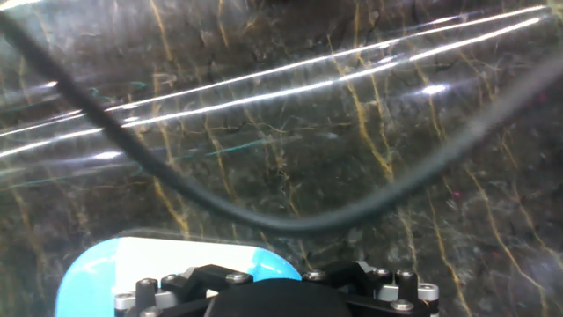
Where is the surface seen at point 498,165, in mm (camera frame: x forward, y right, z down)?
(258, 138, 7)

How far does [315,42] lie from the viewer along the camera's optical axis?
269 millimetres

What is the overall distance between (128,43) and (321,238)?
7.43 inches

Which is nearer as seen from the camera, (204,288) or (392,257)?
(204,288)

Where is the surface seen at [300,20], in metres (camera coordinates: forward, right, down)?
(0.271, 0.011, -0.091)

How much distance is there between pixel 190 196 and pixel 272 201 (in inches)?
2.22

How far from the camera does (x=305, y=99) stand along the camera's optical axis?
10.49 inches

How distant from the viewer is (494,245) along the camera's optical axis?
0.259 meters

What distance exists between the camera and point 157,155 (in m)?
0.274

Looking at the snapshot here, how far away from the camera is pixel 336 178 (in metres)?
0.266

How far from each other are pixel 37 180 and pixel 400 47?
266 mm

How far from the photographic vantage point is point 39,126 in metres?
0.281

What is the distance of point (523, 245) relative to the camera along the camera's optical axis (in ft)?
0.845

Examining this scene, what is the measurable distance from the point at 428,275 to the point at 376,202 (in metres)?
0.058

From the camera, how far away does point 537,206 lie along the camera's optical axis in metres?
0.258

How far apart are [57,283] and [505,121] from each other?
0.323 metres

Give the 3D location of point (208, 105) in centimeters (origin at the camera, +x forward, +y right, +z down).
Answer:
(27.2, -5.2, -3.4)

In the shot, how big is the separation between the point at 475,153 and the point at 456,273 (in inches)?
3.11

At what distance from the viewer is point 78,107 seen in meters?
0.279

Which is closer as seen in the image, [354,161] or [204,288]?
[204,288]
